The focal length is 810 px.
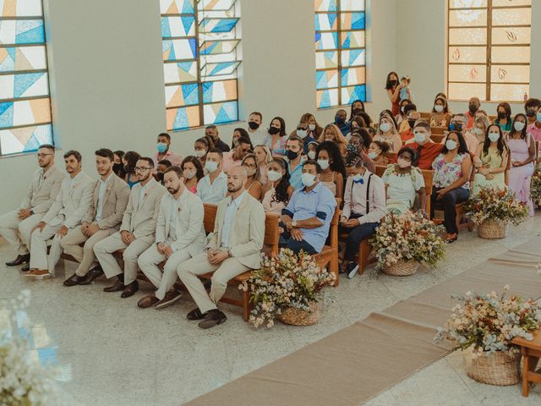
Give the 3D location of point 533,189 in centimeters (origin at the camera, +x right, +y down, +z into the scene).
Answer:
(343, -18, 1059)

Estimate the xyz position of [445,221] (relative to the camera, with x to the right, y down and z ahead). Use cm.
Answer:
(201, 21, 934)

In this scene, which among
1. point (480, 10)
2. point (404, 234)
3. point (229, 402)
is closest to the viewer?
point (229, 402)

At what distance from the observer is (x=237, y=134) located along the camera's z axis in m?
10.6

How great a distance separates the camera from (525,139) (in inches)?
410

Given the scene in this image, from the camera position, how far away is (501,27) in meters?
15.4

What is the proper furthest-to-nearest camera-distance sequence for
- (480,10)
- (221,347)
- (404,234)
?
(480,10) > (404,234) > (221,347)

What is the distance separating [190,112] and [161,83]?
951 mm

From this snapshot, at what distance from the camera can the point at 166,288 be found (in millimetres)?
7309

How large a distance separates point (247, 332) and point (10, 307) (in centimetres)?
385

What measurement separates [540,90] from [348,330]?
981cm

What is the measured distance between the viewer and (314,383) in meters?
5.57

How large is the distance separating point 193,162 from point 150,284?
1.32m

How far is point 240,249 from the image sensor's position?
6.94m

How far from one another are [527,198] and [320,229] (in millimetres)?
4049

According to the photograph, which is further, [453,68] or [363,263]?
[453,68]

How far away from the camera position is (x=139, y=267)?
26.0 feet

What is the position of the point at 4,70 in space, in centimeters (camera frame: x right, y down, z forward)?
(-340, -169, 1040)

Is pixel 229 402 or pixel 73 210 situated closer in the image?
pixel 229 402

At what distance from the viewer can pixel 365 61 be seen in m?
16.2

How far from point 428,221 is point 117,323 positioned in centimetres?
323

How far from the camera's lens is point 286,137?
11328 millimetres

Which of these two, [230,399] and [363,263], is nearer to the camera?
[230,399]
